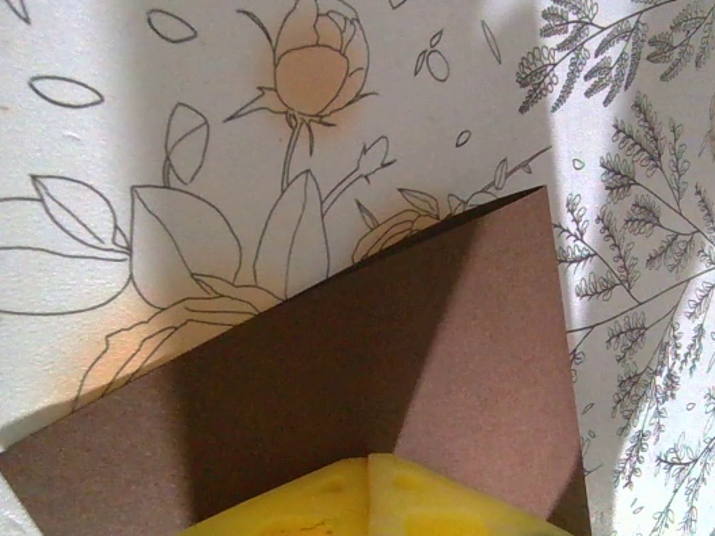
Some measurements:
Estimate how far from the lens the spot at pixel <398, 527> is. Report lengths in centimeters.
6.7 centimeters

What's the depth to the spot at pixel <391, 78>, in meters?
0.088 meters

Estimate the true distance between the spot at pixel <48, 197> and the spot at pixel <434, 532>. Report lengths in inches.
2.6 inches

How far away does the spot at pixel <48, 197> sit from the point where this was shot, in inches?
2.5 inches

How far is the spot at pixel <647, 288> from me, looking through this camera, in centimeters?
14.1 centimeters

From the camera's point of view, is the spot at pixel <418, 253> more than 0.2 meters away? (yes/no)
No

